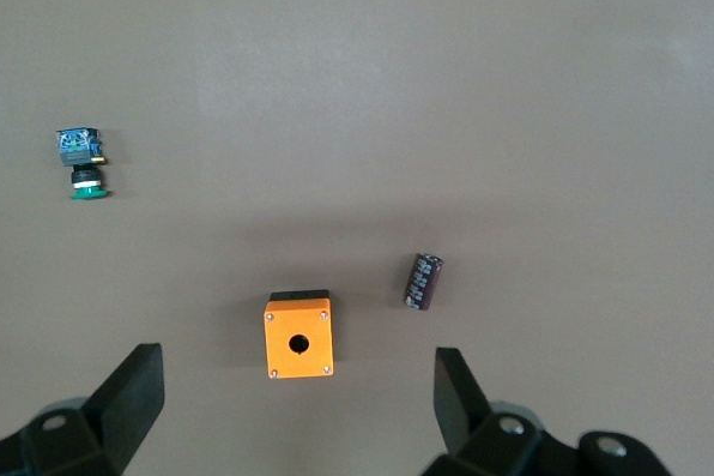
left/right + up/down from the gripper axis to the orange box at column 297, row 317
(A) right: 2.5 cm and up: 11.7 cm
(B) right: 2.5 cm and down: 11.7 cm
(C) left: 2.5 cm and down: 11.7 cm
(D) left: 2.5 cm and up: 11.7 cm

C

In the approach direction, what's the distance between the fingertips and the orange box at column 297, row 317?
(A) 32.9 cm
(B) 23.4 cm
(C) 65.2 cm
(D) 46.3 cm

A

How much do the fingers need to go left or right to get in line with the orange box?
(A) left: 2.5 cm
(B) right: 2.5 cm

A

